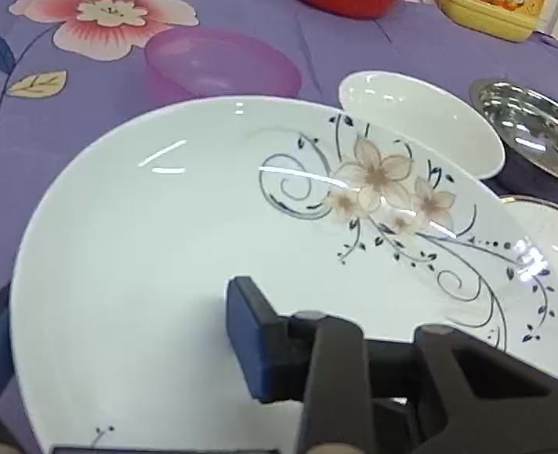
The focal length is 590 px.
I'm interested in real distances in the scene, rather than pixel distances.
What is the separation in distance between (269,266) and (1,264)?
13.1cm

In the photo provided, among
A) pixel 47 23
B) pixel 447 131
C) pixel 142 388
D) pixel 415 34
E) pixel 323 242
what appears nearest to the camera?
pixel 142 388

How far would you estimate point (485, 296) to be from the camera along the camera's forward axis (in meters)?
0.195

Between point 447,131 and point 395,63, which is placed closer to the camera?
point 447,131

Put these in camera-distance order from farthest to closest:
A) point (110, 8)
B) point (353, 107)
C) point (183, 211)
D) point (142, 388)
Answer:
1. point (110, 8)
2. point (353, 107)
3. point (183, 211)
4. point (142, 388)

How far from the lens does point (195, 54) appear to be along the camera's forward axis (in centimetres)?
37.7

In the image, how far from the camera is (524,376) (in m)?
0.086

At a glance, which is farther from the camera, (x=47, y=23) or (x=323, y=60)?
(x=323, y=60)

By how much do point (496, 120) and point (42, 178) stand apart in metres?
0.339

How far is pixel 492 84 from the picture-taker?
44.7 centimetres

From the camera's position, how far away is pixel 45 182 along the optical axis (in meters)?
0.289

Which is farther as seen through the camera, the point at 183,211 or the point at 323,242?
the point at 323,242

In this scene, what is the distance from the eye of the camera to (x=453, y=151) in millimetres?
379

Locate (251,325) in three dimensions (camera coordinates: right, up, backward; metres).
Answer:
(-0.006, -0.021, -0.126)

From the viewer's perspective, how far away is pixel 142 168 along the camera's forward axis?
174mm

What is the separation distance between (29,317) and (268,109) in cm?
11.4

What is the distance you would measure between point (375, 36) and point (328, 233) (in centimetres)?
43.1

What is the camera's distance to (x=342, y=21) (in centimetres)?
58.9

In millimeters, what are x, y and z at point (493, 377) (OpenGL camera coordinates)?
(36, -26, -92)

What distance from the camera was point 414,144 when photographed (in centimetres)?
21.2

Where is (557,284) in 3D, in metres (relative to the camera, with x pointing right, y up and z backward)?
(0.095, -0.022, -0.183)

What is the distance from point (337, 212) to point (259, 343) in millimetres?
98

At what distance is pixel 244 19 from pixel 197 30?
15.4 cm
